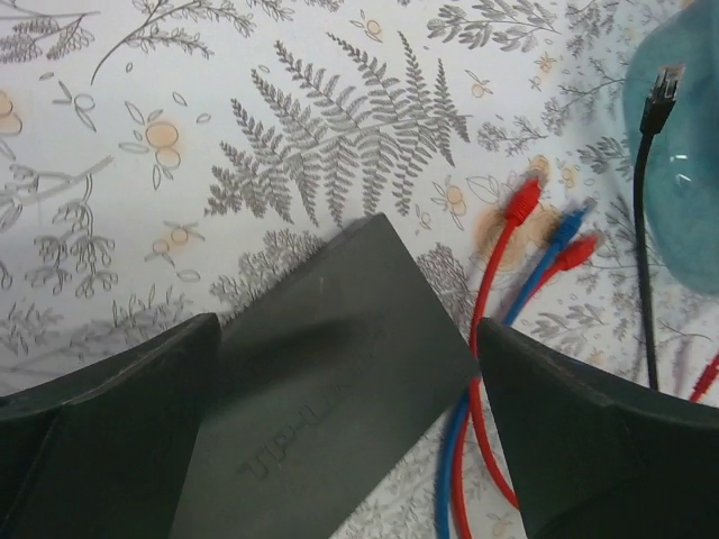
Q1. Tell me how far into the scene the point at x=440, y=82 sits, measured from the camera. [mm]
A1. 250

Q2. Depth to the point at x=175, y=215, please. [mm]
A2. 189

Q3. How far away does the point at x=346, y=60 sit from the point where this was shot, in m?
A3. 0.224

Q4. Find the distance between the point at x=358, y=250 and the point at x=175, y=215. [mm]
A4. 81

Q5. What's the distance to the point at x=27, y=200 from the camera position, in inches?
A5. 6.5

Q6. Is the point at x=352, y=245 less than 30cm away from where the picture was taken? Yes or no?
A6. Yes

